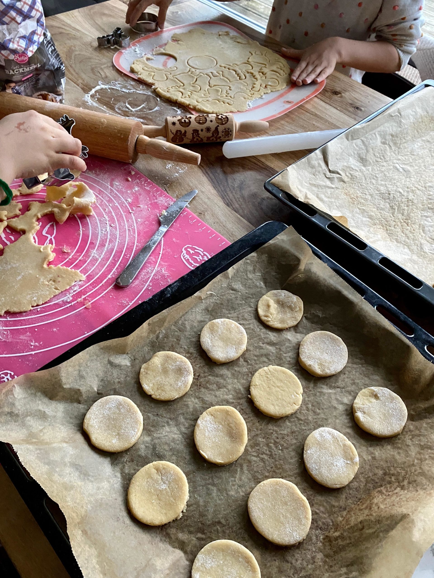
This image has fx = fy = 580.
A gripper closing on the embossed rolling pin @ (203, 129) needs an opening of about 50 mm.
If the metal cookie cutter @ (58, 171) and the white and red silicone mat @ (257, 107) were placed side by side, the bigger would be the white and red silicone mat.
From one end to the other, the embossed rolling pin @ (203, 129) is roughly 214 mm.
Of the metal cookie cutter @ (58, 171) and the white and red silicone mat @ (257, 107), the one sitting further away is the white and red silicone mat.
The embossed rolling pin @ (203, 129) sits 988 mm from the camera.
